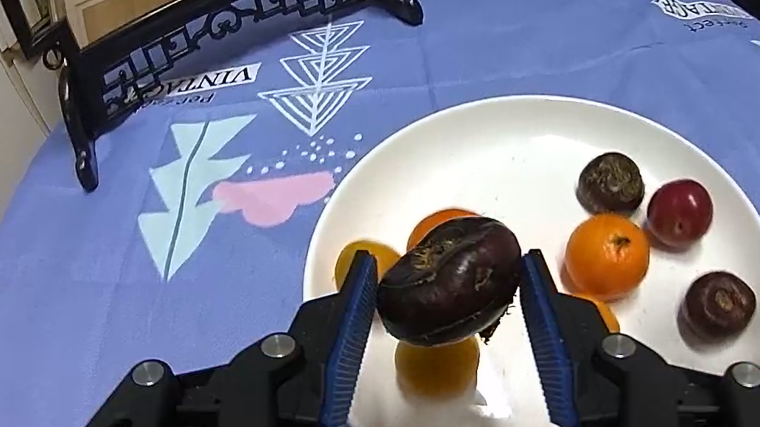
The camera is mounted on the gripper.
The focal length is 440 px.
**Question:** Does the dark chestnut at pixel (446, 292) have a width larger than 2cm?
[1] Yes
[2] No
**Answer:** [1] Yes

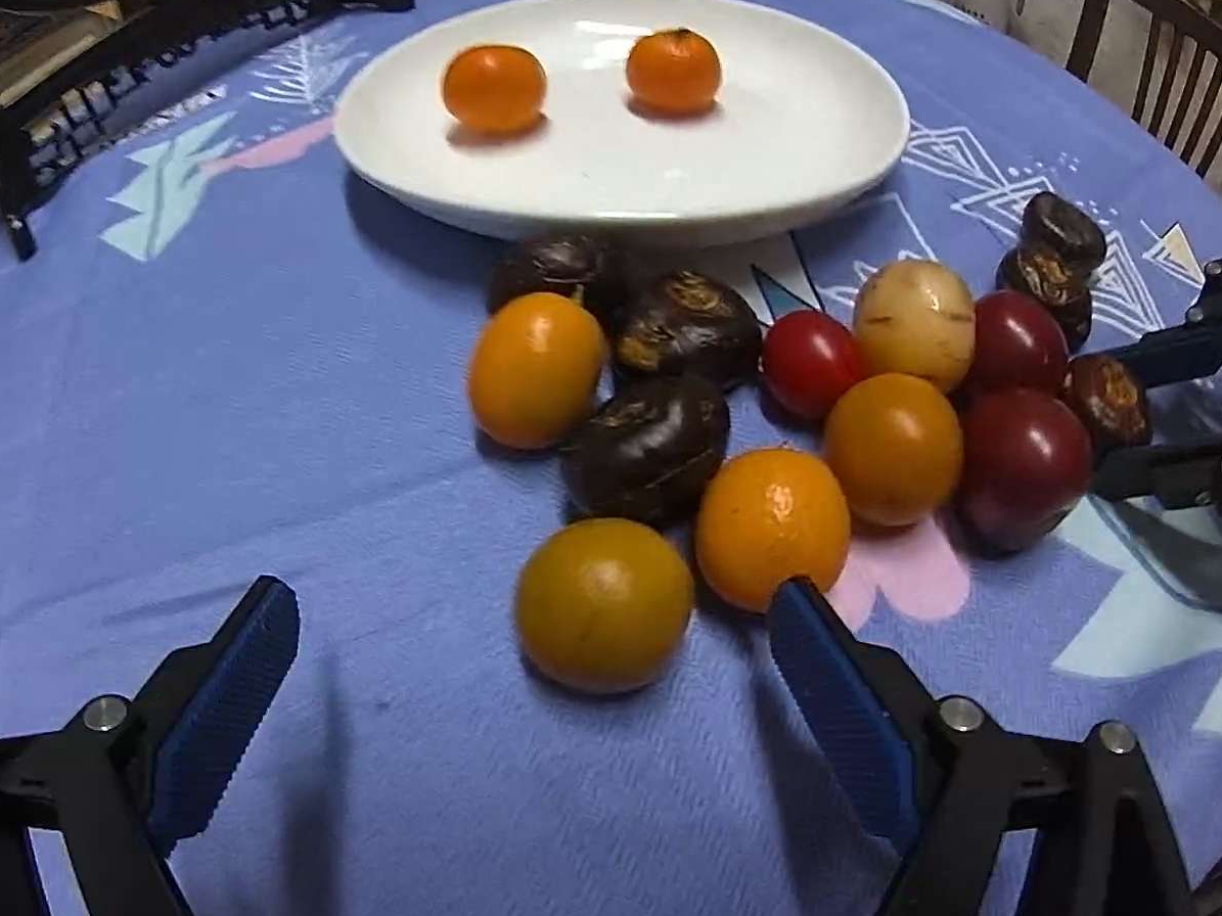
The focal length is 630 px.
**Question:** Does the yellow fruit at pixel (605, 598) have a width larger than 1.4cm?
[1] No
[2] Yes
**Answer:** [2] Yes

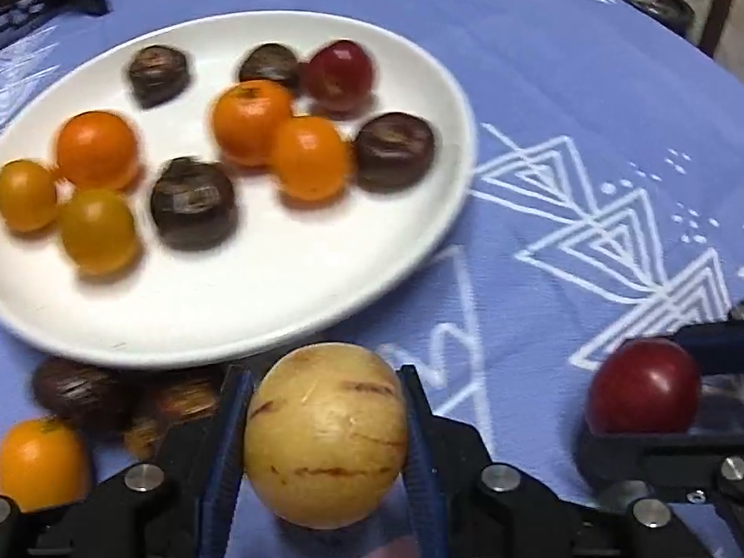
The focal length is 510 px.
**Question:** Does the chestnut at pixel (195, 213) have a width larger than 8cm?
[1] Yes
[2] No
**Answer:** [2] No

